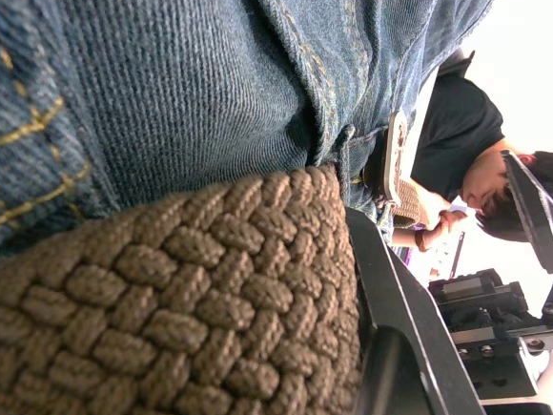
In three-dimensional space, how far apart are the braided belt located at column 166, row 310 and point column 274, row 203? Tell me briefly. About 2.3 cm apart.
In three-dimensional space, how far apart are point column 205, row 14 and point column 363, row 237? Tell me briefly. About 4.9 cm apart.
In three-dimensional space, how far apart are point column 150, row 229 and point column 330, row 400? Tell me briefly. About 3.9 cm apart.
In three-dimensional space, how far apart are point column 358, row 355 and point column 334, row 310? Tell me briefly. About 0.9 cm apart.
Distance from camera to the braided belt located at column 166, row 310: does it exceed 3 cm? yes
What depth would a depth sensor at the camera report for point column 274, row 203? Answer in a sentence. The camera is 6.2 cm from point column 274, row 203.
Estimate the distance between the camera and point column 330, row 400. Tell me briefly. Around 5.9 cm.
